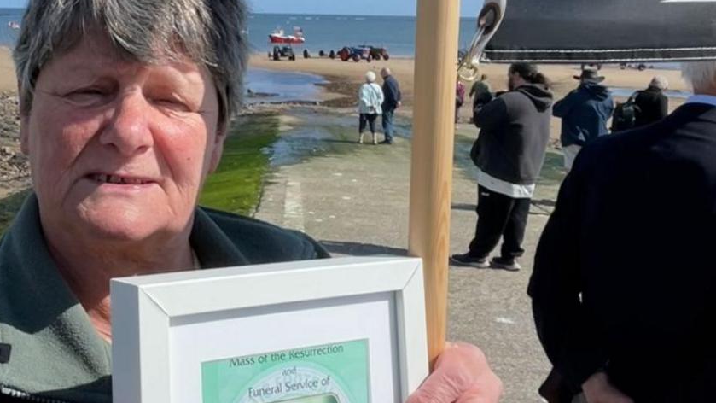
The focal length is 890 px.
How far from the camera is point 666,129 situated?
10.0 feet

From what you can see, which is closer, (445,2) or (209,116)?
(445,2)

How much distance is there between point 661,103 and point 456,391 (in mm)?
10878

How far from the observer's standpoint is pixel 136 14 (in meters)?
1.59

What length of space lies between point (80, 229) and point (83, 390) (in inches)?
11.9

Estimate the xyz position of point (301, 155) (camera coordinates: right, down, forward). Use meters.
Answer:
(-1.10, -0.87, 17.17)

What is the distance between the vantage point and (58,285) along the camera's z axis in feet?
5.43

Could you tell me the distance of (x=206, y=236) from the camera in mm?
2086

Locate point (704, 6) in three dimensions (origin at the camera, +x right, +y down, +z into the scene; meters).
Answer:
(0.85, -0.48, 2.30)

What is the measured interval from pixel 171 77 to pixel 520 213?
833 centimetres

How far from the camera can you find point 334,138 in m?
21.1

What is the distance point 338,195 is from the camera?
12.8m

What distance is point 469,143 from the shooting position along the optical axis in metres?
20.5

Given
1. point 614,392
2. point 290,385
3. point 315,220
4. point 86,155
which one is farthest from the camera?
point 315,220

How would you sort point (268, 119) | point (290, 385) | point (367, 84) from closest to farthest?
1. point (290, 385)
2. point (367, 84)
3. point (268, 119)

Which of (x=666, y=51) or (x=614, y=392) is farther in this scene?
(x=614, y=392)

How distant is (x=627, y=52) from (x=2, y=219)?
42.2 feet

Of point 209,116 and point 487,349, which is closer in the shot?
point 209,116

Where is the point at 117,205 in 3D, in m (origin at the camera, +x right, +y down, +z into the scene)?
(-0.45, 0.01, 1.62)

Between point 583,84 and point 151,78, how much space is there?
11089mm

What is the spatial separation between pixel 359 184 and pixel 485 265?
14.8 ft

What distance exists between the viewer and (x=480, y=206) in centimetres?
986

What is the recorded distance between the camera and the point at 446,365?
1.53 m
